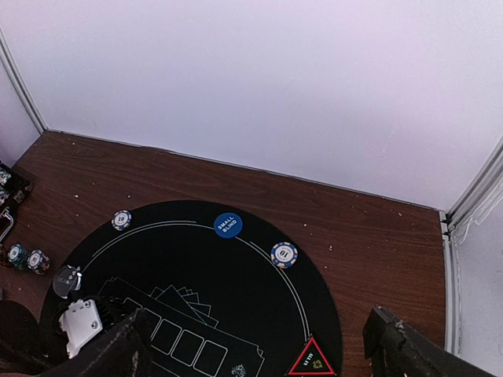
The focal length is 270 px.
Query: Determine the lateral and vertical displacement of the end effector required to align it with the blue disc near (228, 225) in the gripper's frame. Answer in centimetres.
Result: The gripper should go 4.8 centimetres left and 14.9 centimetres down.
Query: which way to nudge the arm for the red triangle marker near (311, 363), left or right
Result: My answer: right.
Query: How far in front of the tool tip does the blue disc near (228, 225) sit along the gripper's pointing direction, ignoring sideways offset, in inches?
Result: The blue disc near (228, 225) is 12.4 inches ahead.
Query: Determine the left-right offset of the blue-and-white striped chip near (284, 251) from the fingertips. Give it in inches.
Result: 1.6 inches right or so.
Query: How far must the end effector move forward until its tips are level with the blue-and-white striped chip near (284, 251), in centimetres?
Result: Approximately 25.9 centimetres.
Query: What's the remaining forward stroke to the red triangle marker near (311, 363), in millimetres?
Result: Looks like 110 millimetres.
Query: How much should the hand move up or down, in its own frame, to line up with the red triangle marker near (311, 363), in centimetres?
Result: Move 23.7 centimetres down.
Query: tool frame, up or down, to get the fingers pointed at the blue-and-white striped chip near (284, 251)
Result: Shift down.
